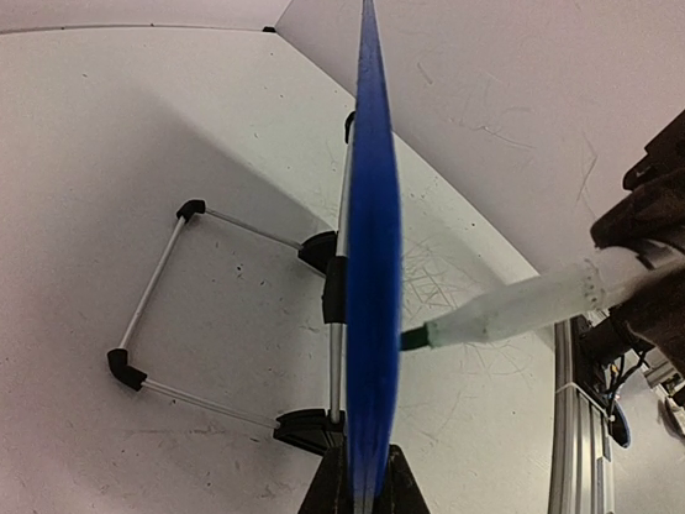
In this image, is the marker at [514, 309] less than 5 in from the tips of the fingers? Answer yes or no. Yes
